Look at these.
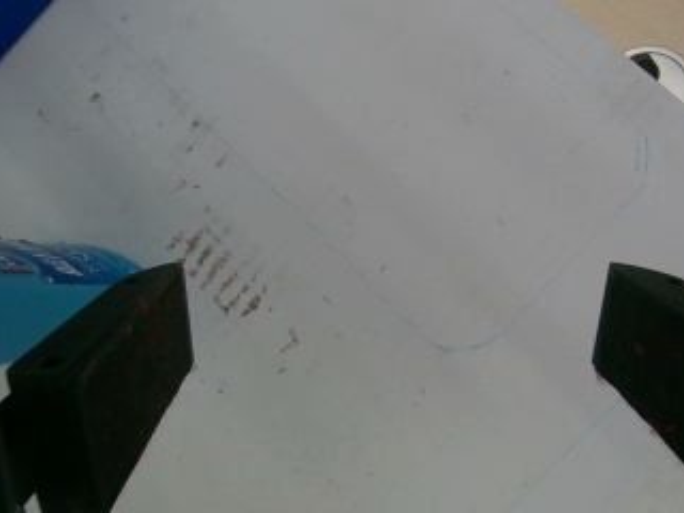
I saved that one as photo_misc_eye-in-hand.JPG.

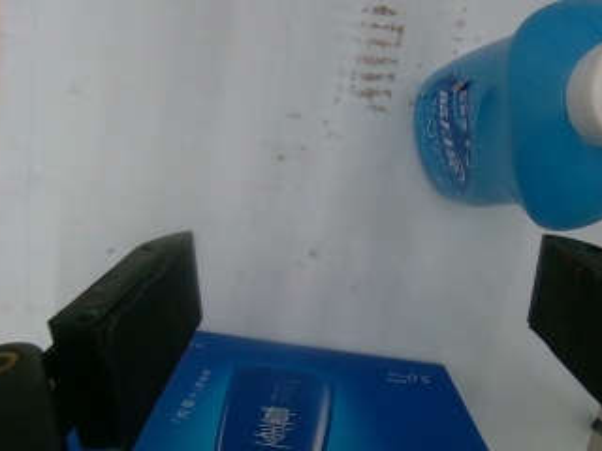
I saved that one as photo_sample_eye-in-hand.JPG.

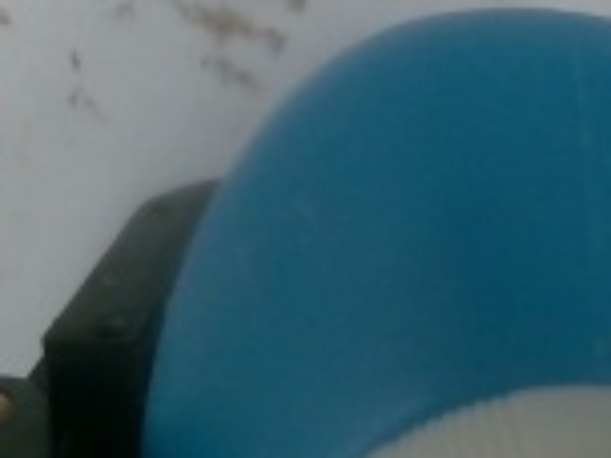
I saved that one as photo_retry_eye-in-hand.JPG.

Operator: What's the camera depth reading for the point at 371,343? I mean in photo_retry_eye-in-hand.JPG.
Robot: approximately 7 centimetres
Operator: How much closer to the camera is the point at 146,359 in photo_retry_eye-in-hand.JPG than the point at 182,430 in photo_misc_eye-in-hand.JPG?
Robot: 25 centimetres
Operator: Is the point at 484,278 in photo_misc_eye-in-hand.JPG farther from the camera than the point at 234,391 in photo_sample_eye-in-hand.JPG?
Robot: yes
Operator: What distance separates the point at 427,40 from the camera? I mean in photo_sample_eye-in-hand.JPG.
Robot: approximately 28 centimetres
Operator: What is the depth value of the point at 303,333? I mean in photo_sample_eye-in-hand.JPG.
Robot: approximately 32 centimetres
